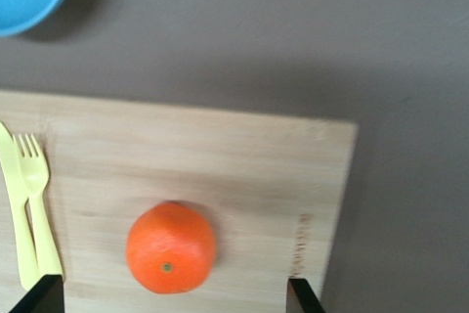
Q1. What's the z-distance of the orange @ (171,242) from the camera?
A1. 29.1 cm

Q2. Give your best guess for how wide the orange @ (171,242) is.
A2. 7.3 cm

